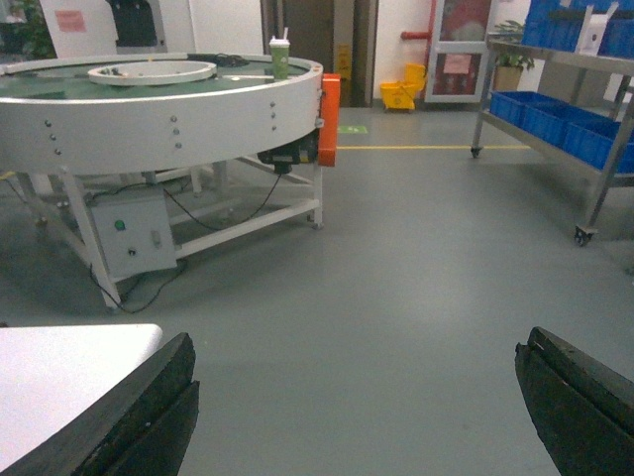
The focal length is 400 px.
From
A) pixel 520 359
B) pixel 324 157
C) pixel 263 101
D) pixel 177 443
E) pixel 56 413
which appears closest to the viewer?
pixel 177 443

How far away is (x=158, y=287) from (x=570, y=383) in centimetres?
194.7

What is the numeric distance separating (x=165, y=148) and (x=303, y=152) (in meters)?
0.740

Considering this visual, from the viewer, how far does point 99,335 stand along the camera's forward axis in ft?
1.518

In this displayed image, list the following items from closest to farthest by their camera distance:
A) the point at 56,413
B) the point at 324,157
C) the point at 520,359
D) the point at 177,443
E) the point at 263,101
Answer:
the point at 177,443
the point at 520,359
the point at 56,413
the point at 263,101
the point at 324,157

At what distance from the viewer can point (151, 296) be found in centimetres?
178.9

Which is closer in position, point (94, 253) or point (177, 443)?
point (177, 443)

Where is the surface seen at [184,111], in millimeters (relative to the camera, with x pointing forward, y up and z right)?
(1349, 463, -478)

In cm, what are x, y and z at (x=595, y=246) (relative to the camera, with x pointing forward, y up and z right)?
(216.6, 1.2, 146.3)

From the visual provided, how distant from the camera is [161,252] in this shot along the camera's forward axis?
162.6cm

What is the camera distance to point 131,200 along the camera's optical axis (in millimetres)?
1485

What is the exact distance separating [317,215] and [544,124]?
1.549 m

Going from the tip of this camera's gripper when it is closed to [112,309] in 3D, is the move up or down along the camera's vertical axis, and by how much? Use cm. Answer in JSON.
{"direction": "down", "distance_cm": 23.9}

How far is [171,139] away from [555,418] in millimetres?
1465

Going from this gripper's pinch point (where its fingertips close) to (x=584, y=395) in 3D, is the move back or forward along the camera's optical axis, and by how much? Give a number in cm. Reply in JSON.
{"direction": "back", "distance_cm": 2.1}

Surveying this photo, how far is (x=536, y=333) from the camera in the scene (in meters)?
0.112

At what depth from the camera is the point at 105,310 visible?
1696 mm

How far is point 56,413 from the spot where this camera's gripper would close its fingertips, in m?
0.406

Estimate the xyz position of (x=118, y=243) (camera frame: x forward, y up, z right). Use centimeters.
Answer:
(153.5, 2.0, -79.8)

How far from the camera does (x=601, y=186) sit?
2.009m

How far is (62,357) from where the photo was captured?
1.430 ft

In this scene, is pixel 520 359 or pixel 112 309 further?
pixel 112 309

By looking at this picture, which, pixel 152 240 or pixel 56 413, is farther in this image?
pixel 152 240

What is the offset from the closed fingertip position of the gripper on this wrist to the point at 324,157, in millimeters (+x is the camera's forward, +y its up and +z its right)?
(1843, 465, -18)

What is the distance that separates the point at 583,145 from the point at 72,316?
2.654 metres

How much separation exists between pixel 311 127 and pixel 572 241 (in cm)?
157.1

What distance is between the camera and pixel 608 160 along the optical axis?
6.430ft
